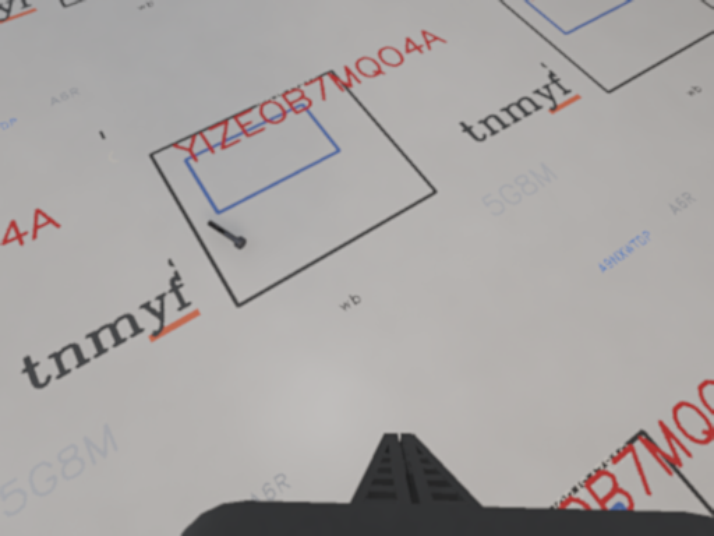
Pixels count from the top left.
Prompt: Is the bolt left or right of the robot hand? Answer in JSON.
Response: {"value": "left"}

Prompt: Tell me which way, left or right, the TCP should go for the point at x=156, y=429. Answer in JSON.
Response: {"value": "left"}

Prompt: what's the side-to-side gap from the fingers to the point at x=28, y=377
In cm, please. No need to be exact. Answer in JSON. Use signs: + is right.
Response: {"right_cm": -18}

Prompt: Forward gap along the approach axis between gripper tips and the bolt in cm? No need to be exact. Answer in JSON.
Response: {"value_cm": 10}

